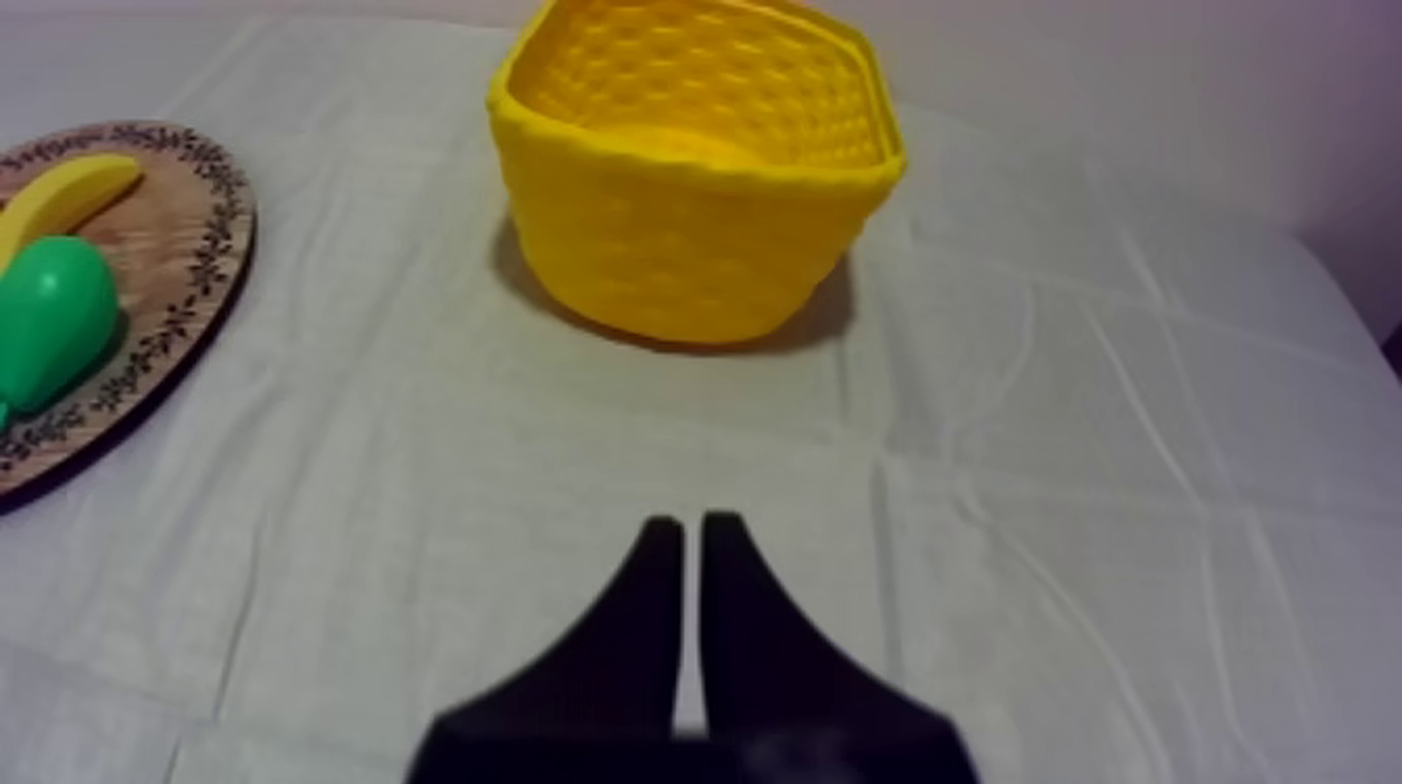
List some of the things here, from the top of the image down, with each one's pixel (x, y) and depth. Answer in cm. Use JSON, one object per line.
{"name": "yellow basket", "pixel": [674, 169], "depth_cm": 29.1}
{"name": "yellow toy banana", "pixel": [74, 190], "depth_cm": 33.1}
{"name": "round wooden plate", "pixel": [176, 247], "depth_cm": 34.5}
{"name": "green toy pear", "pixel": [59, 301], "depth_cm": 25.7}

